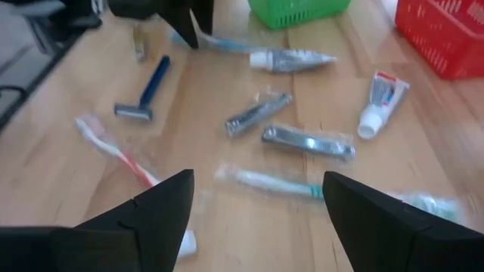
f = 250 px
Query: Tell me the distance between the camera and the teal toothbrush @ (x=272, y=181). Give it in cm. Number only.
Result: 19.7
Query: Need the left-right offset of the teal toothbrush @ (x=272, y=181) wrt the fingertips. Give it in cm. Number only. Use signs: + is left.
Result: -1.5
Query: Identify whether the end effector should move up or down in the wrist image to point at the teal toothbrush @ (x=272, y=181).
Result: down
